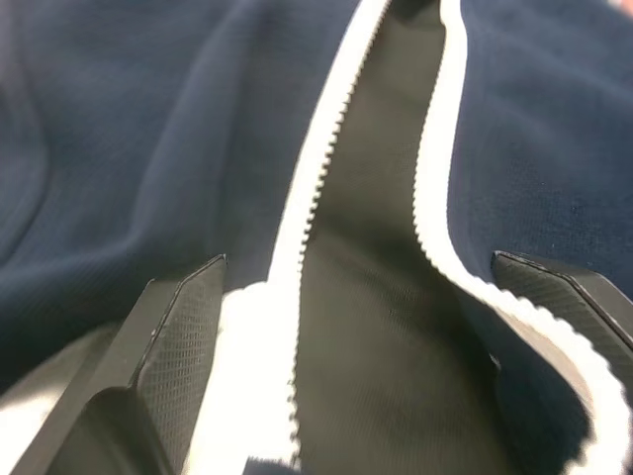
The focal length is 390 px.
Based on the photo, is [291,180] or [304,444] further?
[291,180]

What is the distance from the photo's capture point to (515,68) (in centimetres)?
13.1

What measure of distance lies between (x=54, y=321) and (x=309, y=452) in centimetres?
5.9

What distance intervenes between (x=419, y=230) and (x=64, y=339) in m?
0.087

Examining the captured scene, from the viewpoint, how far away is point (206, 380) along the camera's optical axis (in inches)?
3.27

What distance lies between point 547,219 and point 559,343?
0.052 meters

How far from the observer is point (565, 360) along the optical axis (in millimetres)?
65

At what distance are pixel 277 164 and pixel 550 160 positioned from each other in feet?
0.264

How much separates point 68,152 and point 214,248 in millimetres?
46

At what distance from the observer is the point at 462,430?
8.7 centimetres

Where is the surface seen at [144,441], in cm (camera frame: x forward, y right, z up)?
(6.0, -2.7, -3.2)

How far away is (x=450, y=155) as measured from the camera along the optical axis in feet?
0.369

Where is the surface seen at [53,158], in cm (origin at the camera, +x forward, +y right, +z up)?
(10.1, -6.9, 2.1)

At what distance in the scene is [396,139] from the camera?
11.9cm

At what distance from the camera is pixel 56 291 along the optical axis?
0.080 meters

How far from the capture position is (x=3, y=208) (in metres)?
0.091

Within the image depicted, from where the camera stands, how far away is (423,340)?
0.313 ft

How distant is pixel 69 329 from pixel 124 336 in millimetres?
25

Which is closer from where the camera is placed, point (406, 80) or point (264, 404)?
point (264, 404)

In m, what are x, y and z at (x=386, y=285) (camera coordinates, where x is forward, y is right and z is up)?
(0.104, 0.018, -0.012)

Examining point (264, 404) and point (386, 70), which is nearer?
point (264, 404)
